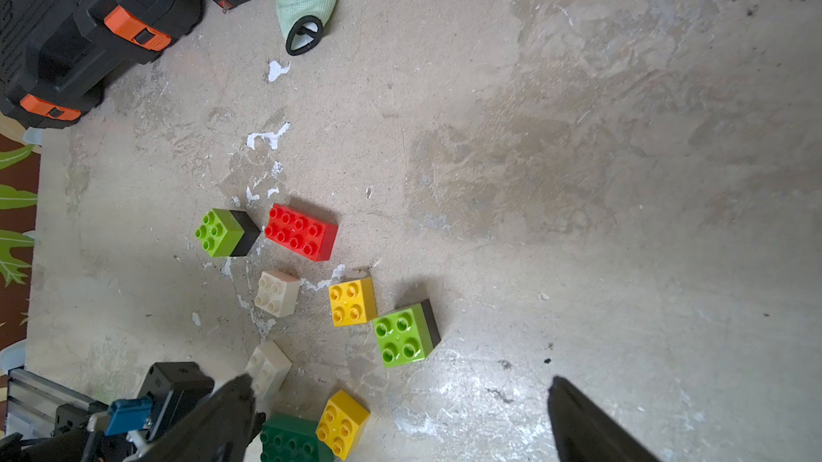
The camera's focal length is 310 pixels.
Query: Is 4 inches more than the distance from the fingertips to the white brick at column 277, row 284?
Result: no
Query: Is 20 inches more than the distance from the fingertips to the yellow brick at column 340, row 425?
Result: yes
